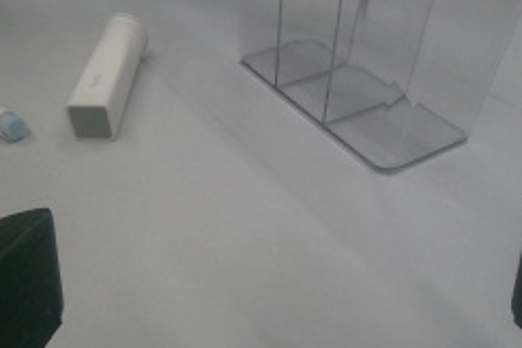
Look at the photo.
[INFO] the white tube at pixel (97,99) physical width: 2 centimetres
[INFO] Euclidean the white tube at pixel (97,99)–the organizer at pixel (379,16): 12 centimetres
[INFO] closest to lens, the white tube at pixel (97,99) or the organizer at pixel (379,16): the organizer
